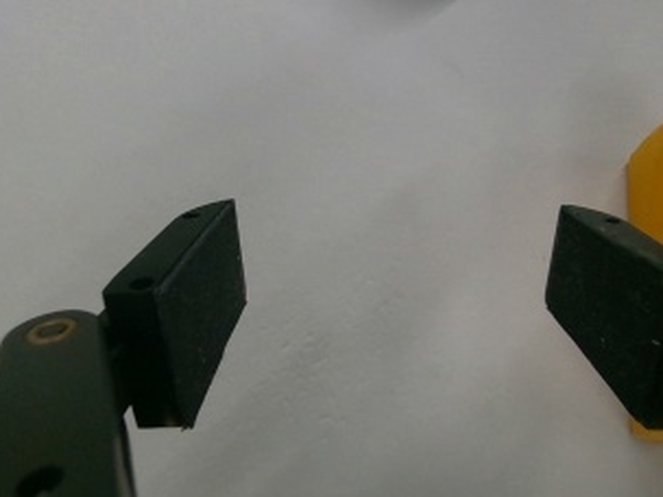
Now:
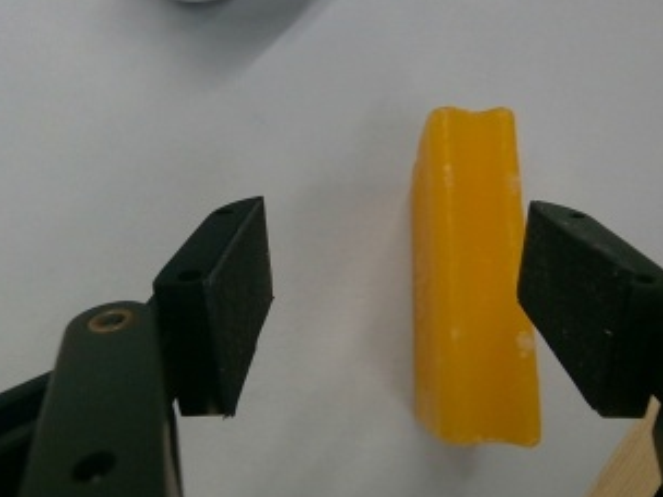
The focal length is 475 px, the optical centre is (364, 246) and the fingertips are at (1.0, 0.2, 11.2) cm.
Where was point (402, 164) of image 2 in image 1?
[617, 138]
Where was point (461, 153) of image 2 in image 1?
out of view
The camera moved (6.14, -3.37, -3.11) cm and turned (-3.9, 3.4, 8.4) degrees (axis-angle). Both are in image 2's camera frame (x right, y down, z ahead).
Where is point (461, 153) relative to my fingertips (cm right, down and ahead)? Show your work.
Match in image 1: out of view, so can't triangulate
Depth by eye ≈ 15.7 cm
Right of the camera = (x − centre x) × depth ÷ focal length = (461 − 364) × 15.7 ÷ 475 = 3.2 cm
Down from the camera = (y − centre y) × depth ÷ focal length = (153 − 246) × 15.7 ÷ 475 = -3.1 cm
Offset = (right, down, depth) − fingertips = (3.2, -3.1, 15.7) − (1.0, 0.2, 11.2) = (2.2, -3.3, 4.5) cm
Would the fingertips close on that exact spot? no
